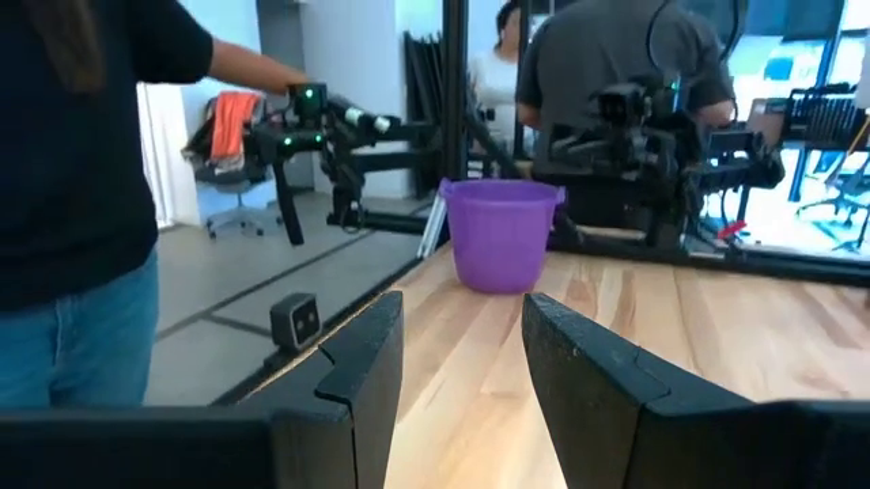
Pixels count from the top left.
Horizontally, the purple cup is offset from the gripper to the right.
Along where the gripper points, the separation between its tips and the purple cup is 42.0cm.
